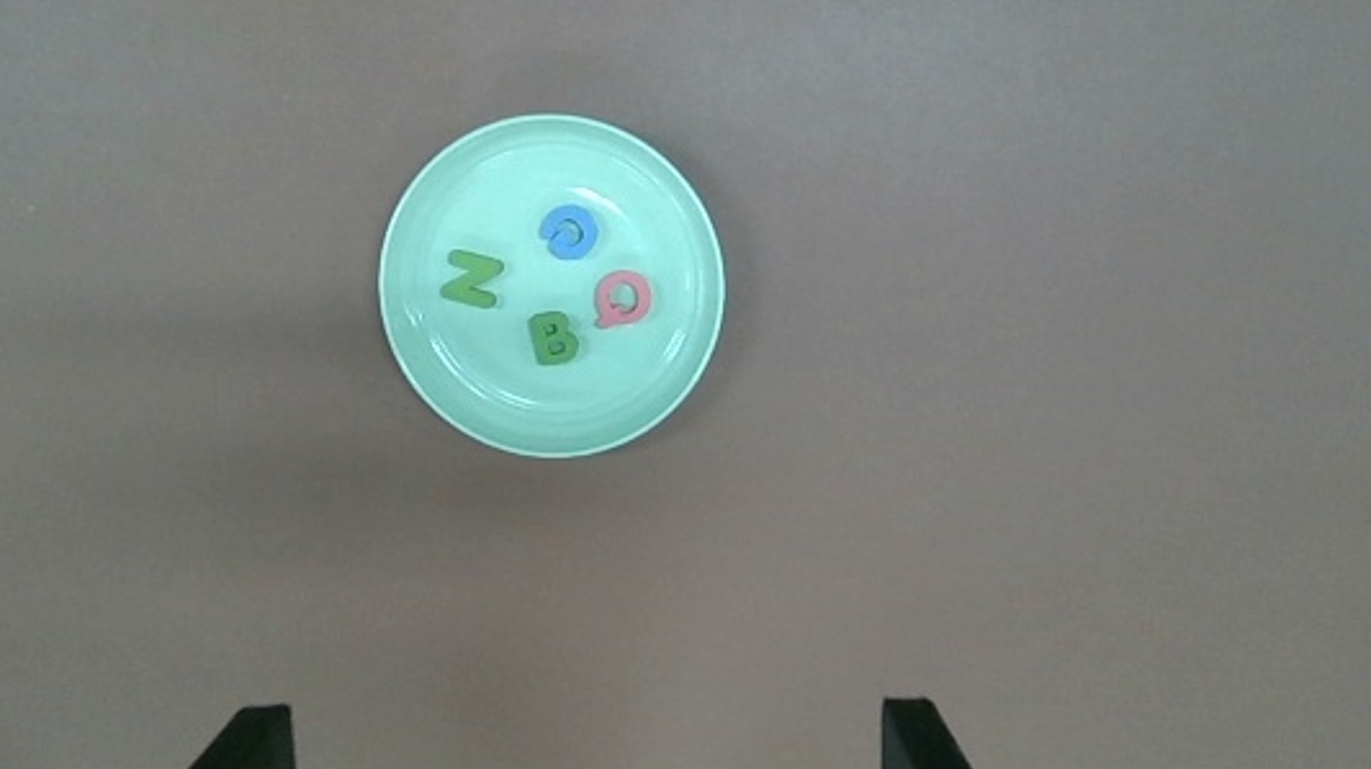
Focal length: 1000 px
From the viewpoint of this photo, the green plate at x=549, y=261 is 59.1 cm away.
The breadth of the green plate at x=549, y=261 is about 19.8 cm.
